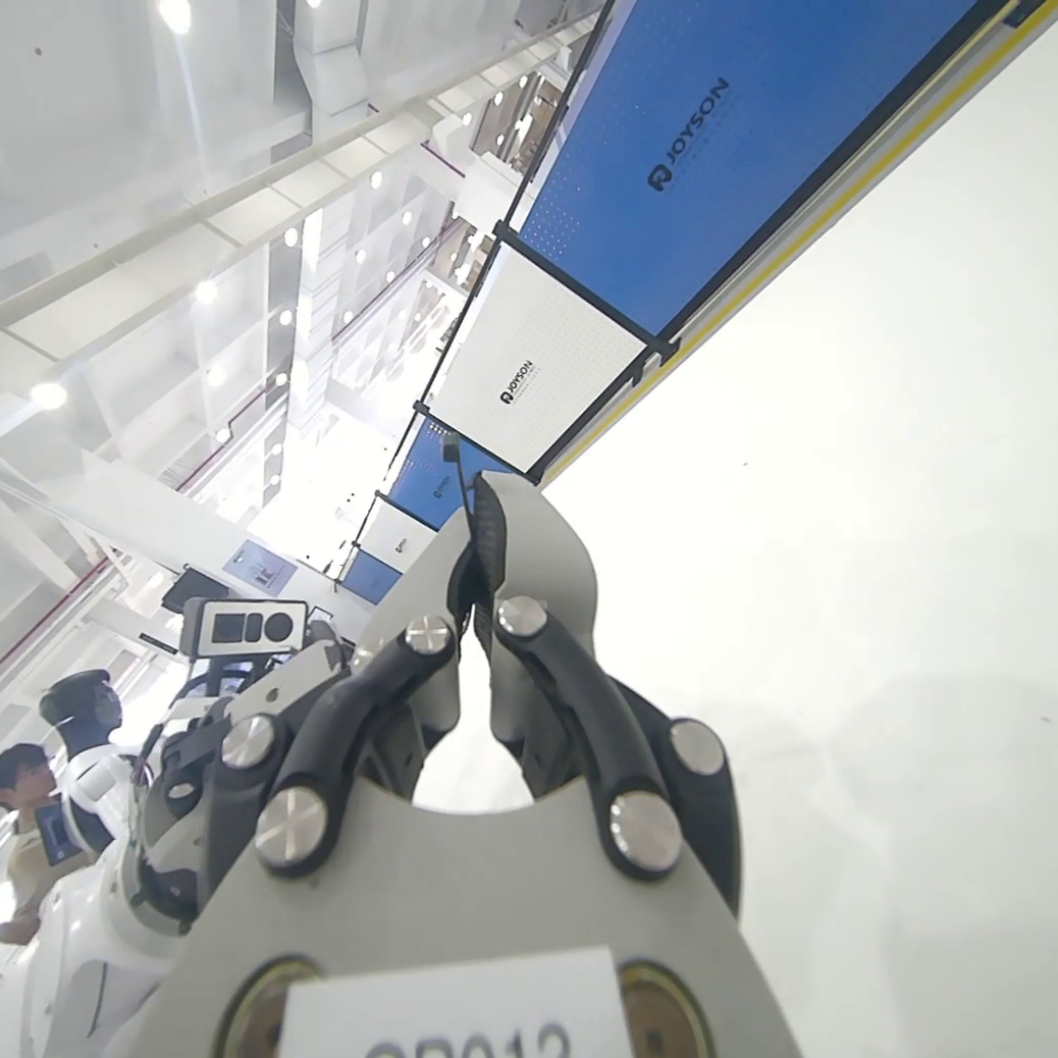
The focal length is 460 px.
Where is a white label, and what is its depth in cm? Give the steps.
Pixel: (546, 1014)
Opposite edges: (285, 1012), (622, 1012)
Size in pixels = 622 - 285 = 337 px
Real size ~ 3.2 cm
Distance = focal length * real size / size in pixels = 460 * 3.2 / 337 = 4.4 cm
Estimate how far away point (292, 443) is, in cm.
553.1
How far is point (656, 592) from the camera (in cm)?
29.5
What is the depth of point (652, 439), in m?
0.433
